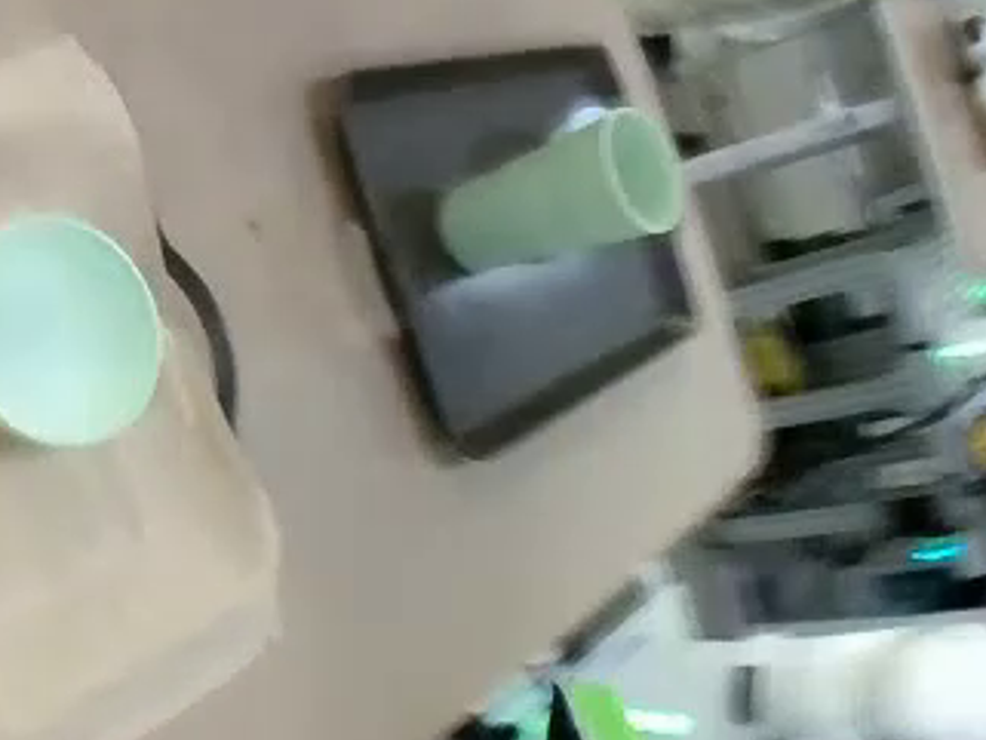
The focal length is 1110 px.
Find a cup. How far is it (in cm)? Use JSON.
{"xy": [603, 185], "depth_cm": 68.3}
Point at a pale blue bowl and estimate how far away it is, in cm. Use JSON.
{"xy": [56, 323], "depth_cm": 53.6}
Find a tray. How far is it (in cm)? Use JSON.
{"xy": [514, 345], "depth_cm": 84.3}
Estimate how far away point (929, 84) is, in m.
2.142
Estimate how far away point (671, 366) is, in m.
1.006
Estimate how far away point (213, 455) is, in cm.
61.9
